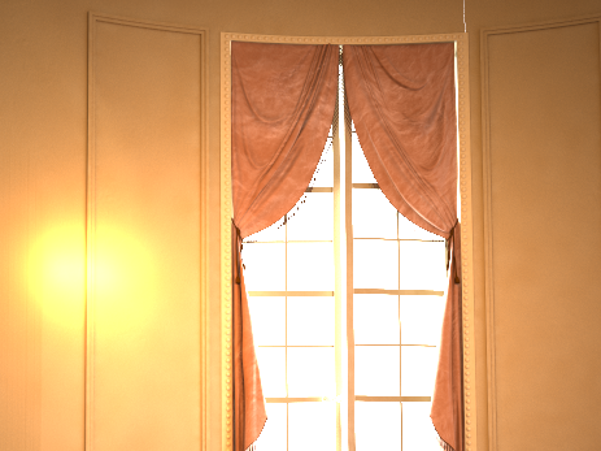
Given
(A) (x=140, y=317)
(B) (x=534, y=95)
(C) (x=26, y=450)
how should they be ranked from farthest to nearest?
(B) (x=534, y=95)
(A) (x=140, y=317)
(C) (x=26, y=450)

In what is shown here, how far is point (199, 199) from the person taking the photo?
654cm

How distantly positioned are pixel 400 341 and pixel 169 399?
1403 mm

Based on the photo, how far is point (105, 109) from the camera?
6.44m

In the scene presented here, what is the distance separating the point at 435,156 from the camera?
6.73 metres

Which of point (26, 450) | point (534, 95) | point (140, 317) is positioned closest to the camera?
point (26, 450)

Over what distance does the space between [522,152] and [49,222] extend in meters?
2.67

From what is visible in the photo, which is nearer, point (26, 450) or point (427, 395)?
point (26, 450)

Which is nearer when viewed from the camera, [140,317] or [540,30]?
[140,317]

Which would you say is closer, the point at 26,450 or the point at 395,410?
the point at 26,450

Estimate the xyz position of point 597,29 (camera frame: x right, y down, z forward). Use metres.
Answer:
(1.65, -1.07, 6.68)

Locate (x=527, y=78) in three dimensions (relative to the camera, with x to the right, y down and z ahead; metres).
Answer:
(1.28, -0.82, 6.75)

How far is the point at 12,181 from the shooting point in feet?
19.9

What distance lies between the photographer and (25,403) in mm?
5872

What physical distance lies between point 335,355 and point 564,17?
2293 millimetres

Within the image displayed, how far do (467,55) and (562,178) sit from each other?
91 centimetres

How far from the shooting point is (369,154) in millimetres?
6778

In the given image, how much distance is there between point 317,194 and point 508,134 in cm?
114

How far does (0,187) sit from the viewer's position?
19.8 ft

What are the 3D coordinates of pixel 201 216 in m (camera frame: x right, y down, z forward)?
(-0.56, -0.05, 6.52)

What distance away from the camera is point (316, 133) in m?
6.76

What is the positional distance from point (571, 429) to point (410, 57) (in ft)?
7.63

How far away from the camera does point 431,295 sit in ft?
22.3
